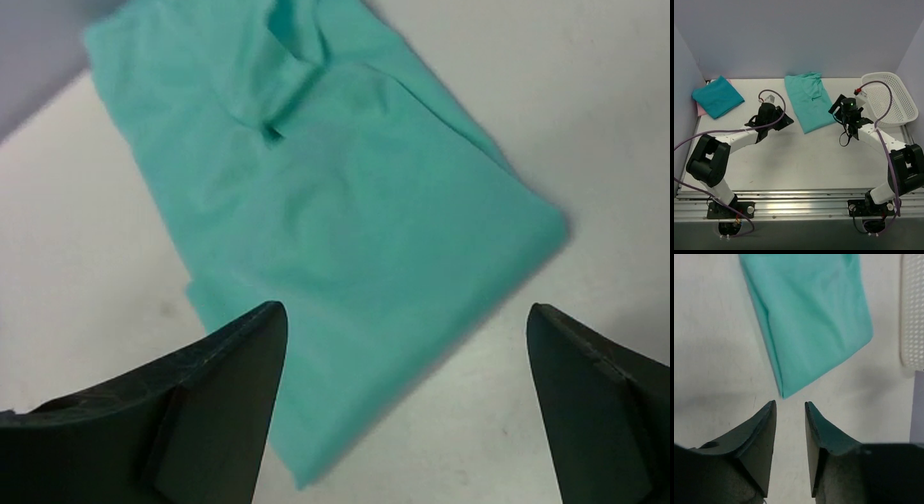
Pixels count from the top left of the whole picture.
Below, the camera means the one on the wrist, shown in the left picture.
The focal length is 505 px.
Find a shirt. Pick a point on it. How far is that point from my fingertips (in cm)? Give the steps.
Where the fingertips would meet: pixel (397, 306), depth ≈ 14.9 cm
Shirt: pixel (320, 180), depth ≈ 31.1 cm
Forward = object depth - fingertip depth = 31.1 - 14.9 = 16.2 cm
Right of the fingertips ≈ -5.0 cm
Down from the fingertips ≈ -5.7 cm
Straight-line distance = √(forward² + right² + down²) = √(16.2² + (-5.0)² + (-5.7)²) = 17.9 cm
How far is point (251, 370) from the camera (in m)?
0.119
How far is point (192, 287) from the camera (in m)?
0.359
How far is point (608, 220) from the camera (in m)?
0.251
